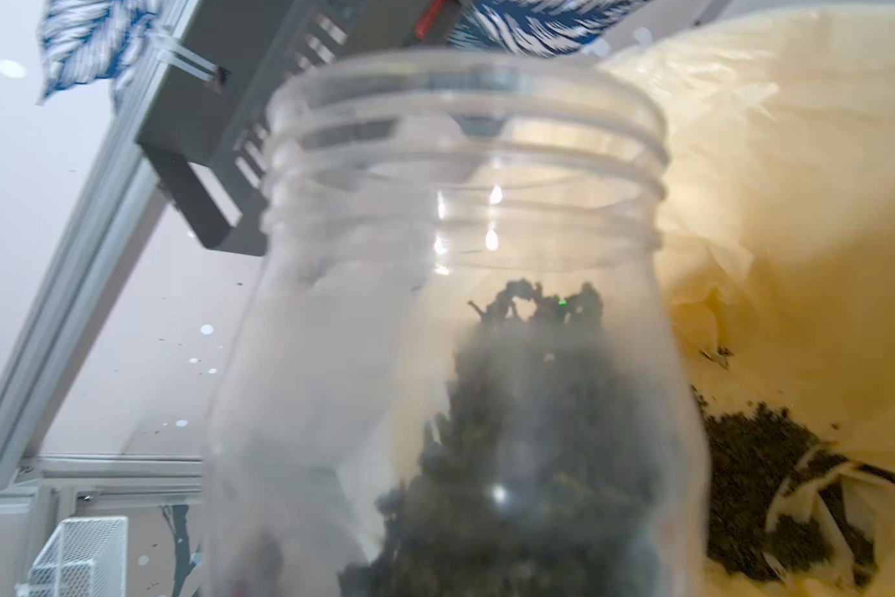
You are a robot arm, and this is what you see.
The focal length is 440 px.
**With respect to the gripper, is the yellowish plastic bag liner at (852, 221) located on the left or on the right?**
right

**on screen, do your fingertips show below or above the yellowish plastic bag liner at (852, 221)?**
below

